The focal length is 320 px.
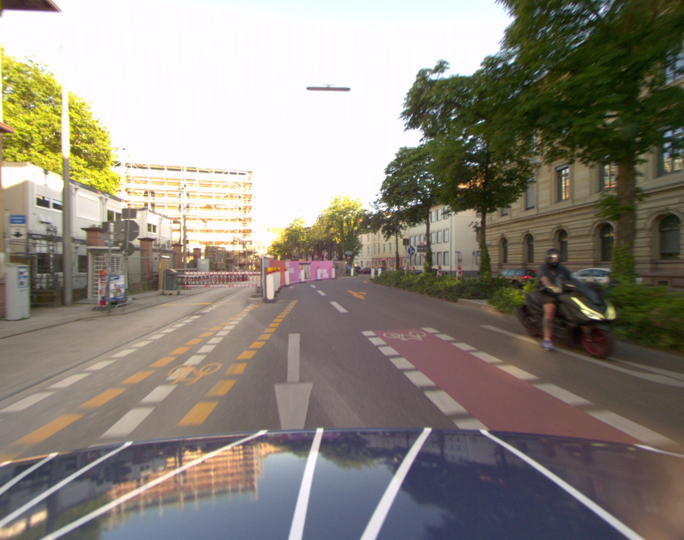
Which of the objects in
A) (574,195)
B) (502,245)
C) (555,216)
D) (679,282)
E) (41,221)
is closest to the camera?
(41,221)

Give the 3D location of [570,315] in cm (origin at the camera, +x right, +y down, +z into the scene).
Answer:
(356, 72, 527)

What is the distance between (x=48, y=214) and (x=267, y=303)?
33.3 feet

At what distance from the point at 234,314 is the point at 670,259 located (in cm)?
2308

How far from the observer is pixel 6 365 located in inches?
209

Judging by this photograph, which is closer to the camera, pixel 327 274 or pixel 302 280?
pixel 302 280

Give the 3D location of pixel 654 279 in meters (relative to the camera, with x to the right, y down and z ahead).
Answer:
(17.17, 0.52, 18.89)

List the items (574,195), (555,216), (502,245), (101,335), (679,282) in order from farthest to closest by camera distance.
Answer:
(502,245), (555,216), (574,195), (679,282), (101,335)

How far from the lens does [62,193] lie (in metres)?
13.6

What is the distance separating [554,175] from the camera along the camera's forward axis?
2597 cm

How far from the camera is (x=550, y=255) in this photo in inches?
1038

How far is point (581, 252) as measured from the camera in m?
23.6

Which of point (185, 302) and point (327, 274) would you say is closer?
point (185, 302)

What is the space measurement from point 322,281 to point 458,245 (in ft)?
80.9

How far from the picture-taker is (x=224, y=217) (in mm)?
54605

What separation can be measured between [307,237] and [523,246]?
4223 centimetres

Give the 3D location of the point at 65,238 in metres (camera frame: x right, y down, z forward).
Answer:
(-10.62, -1.18, 11.48)

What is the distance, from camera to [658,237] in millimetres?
19163

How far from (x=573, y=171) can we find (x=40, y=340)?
30.7 m

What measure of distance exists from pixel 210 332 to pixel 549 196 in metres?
28.2

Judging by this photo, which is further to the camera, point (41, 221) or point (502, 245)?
point (502, 245)

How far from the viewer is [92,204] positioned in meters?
15.8

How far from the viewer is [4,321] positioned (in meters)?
8.43
